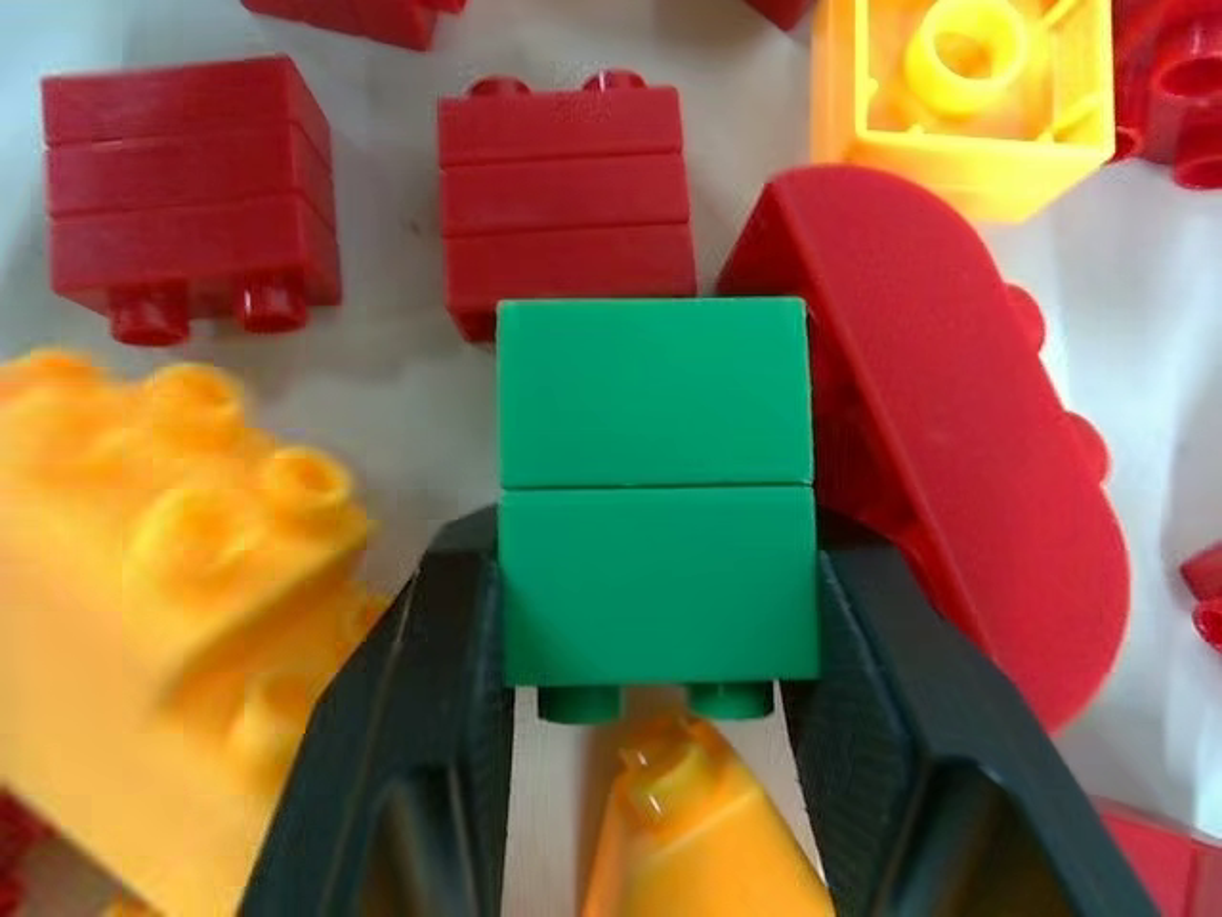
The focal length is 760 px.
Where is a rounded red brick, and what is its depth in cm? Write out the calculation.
Position in the image: (946, 404)
Edge pixels: (811, 168), (1080, 713)
Size in pixels = sqrt((1080 - 811)**2 + (713 - 168)**2) = 608 px
Physical size ~ 6.6 cm
Depth = focal length * physical size / size in pixels = 760 * 6.6 / 608 = 8.2 cm
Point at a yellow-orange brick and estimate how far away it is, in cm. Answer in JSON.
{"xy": [182, 556], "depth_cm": 7.5}
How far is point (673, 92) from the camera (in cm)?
9.7
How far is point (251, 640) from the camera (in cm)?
7.7
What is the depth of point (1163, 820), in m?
0.104
